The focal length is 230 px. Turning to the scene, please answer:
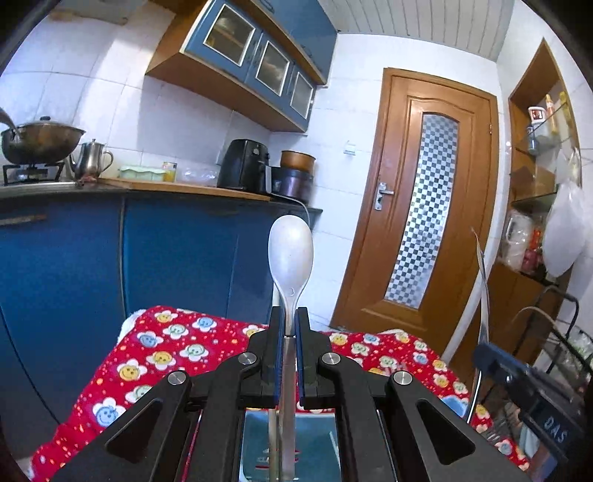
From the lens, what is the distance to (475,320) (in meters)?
1.001

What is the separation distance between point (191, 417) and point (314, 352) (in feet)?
0.179

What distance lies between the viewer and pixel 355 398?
0.194 feet

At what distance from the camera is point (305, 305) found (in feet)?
5.449

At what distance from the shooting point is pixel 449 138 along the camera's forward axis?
3.530 feet

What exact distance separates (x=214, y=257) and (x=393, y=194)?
1116mm

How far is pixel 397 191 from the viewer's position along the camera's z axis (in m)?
1.285

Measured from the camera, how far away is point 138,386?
7.50 inches

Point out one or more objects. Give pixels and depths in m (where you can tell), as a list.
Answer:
- kettle (90, 158)
- metal spoon (291, 252): 0.133 m
- blue kitchen counter (178, 256): 0.639 m
- wok (40, 141)
- black air fryer (245, 165): 1.063 m

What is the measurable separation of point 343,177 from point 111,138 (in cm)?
135.4

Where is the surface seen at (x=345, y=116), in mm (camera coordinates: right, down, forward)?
(377, -954, 1352)

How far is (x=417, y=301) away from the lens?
131.1cm

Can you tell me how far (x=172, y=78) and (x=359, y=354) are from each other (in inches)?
49.66

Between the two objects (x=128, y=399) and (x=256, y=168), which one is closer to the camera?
(x=128, y=399)

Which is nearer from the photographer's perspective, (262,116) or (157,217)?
(157,217)

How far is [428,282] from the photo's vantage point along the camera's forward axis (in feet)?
4.136

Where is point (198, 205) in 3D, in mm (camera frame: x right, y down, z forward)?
(-284, -149, 652)
